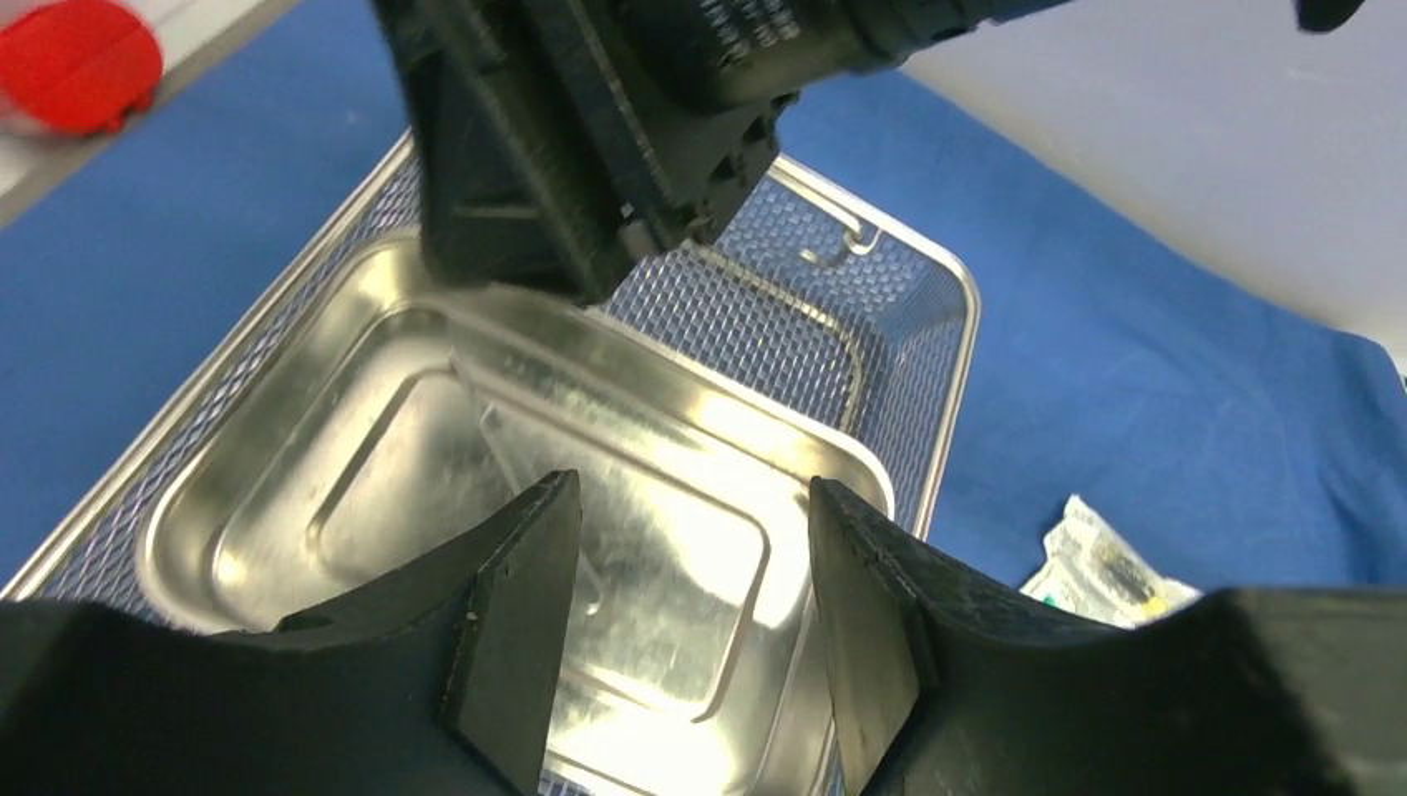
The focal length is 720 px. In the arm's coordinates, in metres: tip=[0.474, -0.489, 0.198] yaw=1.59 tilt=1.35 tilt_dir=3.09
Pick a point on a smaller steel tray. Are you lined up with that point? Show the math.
Smaller steel tray: at (437, 393)
Spot straight below the gripper: (581, 620)
Gap right in the image ≈ -0.068 m
Gap up in the image ≈ 0.088 m
Image right, in the arm's axes = (cos(yaw), sin(yaw)) = (cos(1.59), sin(1.59)) = (-0.019, 1.000)
Image up, in the arm's axes = (-sin(yaw), cos(yaw)) = (-1.000, -0.019)
Move = gap right · image right + gap up · image up = -0.068 · (-0.019, 1.000) + 0.088 · (-1.000, -0.019) = (-0.087, -0.070) m
New position = tip + move = (0.474, -0.489) + (-0.087, -0.070) = (0.387, -0.559) m
Length of the move = √((-0.087)² + (-0.070)²) = 0.112 m
Lined up (within 0.02 m)? 0.112 ≥ 0.02, so no
